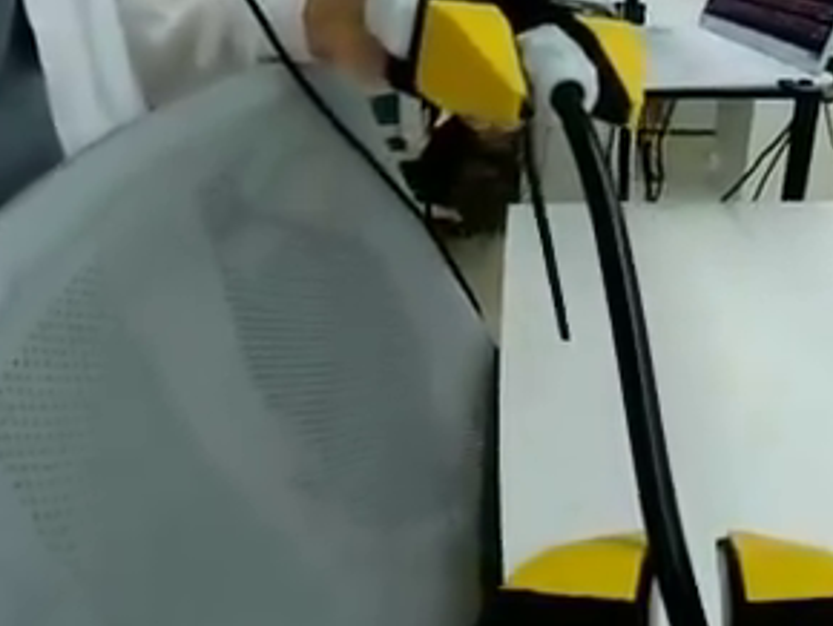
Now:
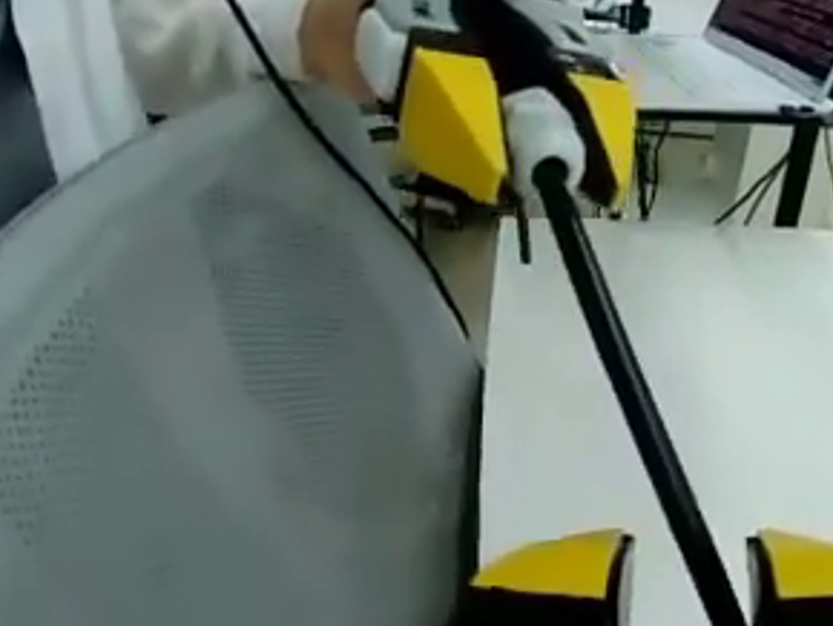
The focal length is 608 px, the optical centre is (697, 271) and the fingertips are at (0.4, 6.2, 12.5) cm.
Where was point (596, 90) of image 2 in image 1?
[604, 28]
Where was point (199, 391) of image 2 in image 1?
[209, 363]
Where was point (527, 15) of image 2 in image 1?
out of view
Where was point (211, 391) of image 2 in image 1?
[221, 363]
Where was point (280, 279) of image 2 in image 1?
[290, 254]
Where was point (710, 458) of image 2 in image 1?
[727, 421]
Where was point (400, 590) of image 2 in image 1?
[421, 578]
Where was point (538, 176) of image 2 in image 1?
[556, 98]
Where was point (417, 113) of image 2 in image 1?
[434, 54]
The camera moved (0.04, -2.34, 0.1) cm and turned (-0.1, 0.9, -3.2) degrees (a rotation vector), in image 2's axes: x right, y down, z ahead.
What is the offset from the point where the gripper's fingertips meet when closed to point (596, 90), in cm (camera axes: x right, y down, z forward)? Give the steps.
In image 1: (604, 28)
Lens distortion: too large to triangulate
Depth by eye ≈ 15.9 cm
Right of the camera ≈ -2.8 cm
Down from the camera ≈ -4.9 cm
Offset = (right, down, depth) - fingertips = (-2.8, -4.9, 15.9) - (0.4, 6.2, 12.5) = (-3.2, -11.1, 3.4) cm
Between the fingers? no
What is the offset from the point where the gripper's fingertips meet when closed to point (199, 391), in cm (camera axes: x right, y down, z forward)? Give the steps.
In image 1: (209, 363)
Lens distortion: too large to triangulate
Depth by eye ≈ 17.4 cm
Right of the camera ≈ -19.4 cm
Down from the camera ≈ 4.7 cm
Offset = (right, down, depth) - fingertips = (-19.4, 4.7, 17.4) - (0.4, 6.2, 12.5) = (-19.8, -1.5, 4.9) cm
Between the fingers? no
